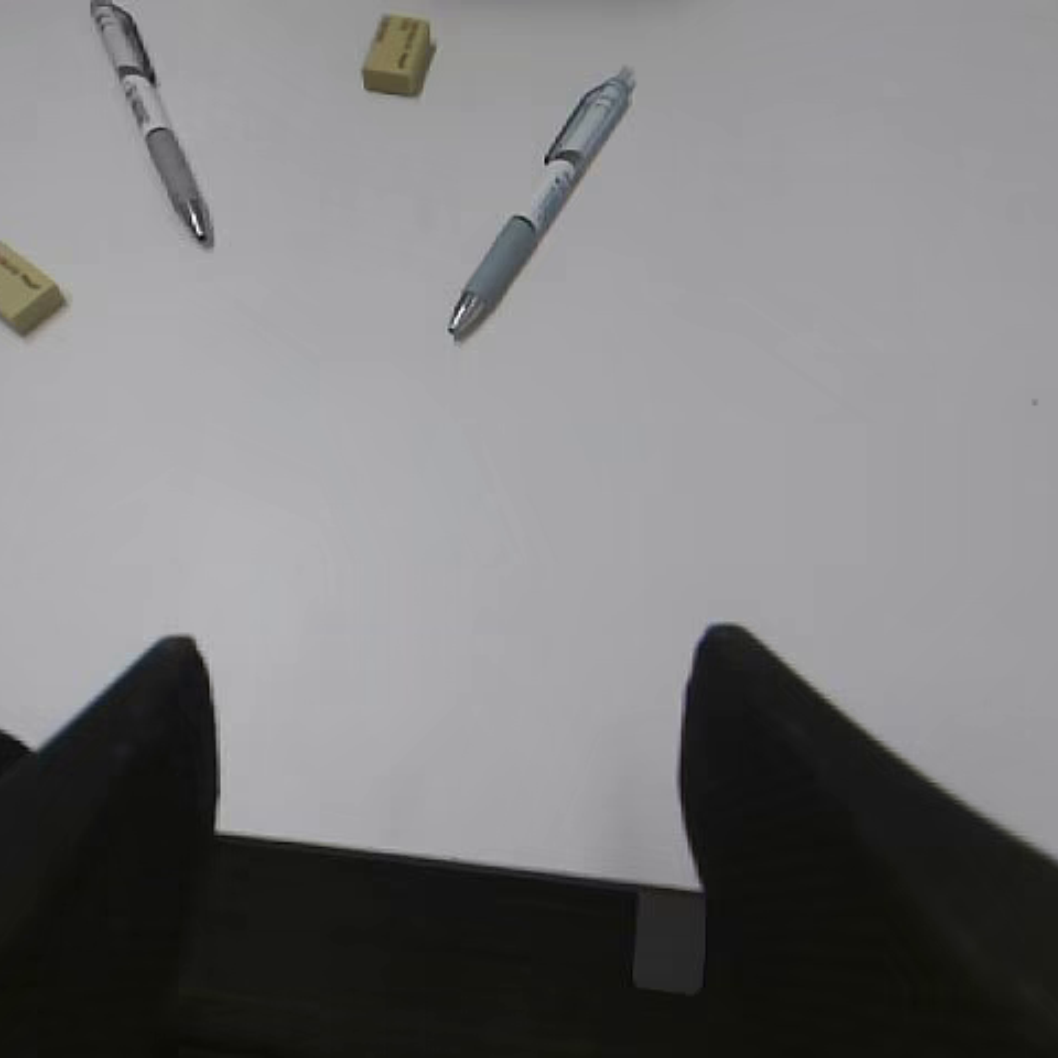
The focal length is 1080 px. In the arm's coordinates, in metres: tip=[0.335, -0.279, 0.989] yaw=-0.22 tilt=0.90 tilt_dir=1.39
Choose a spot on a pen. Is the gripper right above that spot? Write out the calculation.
Pen: pixel (600, 109)
Where the gripper would land: (483, 915)
Error right in the image ≈ 0.054 m
Error up in the image ≈ 0.293 m
Image right, in the arm's axes = (cos(yaw), sin(yaw)) = (cos(-0.22), sin(-0.22)) = (0.976, -0.218)
Image up, in the arm's axes = (-sin(yaw), cos(yaw)) = (0.218, 0.976)
Move = error right × image right + error up × image up = 0.054 × (0.976, -0.218) + 0.293 × (0.218, 0.976) = (0.117, 0.274) m
New position = tip + move = (0.335, -0.279) + (0.117, 0.274) = (0.452, -0.005) m
Distance to move = √(0.117² + 0.274²) = 0.298 m
Lined up (within 0.02 m)? 0.298 ≥ 0.02, so no
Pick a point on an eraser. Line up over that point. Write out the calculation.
Eraser: pixel (3, 281)
Where the gripper would land: (483, 915)
Error right in the image ≈ -0.165 m
Error up in the image ≈ 0.213 m
Image right, in the arm's axes = (cos(yaw), sin(yaw)) = (cos(-0.22), sin(-0.22)) = (0.976, -0.218)
Image up, in the arm's axes = (-sin(yaw), cos(yaw)) = (0.218, 0.976)
Move = error right × image right + error up × image up = -0.165 × (0.976, -0.218) + 0.213 × (0.218, 0.976) = (-0.115, 0.244) m
New position = tip + move = (0.335, -0.279) + (-0.115, 0.244) = (0.220, -0.035) m
Distance to move = √((-0.115)² + 0.244²) = 0.270 m
Lined up already (within 0.02 m)? 0.270 ≥ 0.02, so no
